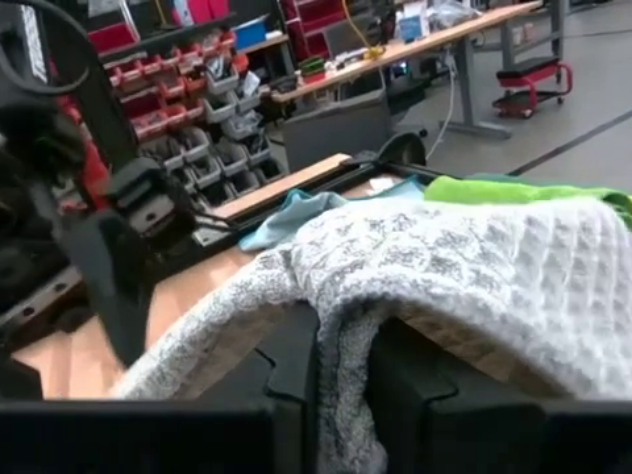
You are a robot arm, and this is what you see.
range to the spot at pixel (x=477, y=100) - 313 centimetres
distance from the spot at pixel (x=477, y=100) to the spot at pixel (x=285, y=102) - 158 centimetres
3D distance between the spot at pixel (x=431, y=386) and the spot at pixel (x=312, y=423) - 2 centimetres
